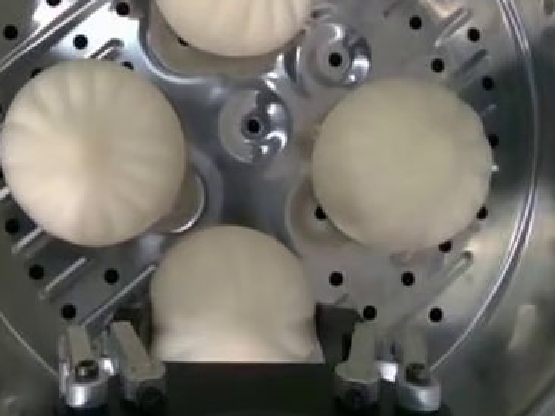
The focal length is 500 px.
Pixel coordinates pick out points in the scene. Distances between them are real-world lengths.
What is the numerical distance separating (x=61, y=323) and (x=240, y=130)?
4.68 inches

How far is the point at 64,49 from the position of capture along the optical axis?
21.6 cm

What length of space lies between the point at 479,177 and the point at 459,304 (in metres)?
0.069

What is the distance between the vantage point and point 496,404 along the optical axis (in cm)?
19.7

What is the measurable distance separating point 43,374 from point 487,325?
0.200 metres

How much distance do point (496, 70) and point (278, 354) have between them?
16.9 cm

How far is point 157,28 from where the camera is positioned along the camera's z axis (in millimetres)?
222

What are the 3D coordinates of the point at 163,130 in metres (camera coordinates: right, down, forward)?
(-0.044, -0.030, 0.190)

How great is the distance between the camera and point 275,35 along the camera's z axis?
8.16 inches

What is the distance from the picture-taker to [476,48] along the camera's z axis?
9.91 inches

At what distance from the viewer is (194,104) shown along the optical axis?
0.226 meters

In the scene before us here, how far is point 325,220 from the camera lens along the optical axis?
0.780 ft

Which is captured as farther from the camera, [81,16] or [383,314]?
[383,314]

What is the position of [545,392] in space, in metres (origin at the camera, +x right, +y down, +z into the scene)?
(0.093, 0.065, 0.191)

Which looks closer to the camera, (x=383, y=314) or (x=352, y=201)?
(x=352, y=201)

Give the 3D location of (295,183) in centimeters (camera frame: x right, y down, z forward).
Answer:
(0.7, -1.1, 23.5)

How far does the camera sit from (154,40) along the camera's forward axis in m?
0.222

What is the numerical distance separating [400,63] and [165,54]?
111mm

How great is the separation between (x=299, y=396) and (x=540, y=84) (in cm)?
18.1

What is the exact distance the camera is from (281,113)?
0.766 feet

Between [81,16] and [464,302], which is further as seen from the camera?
[464,302]
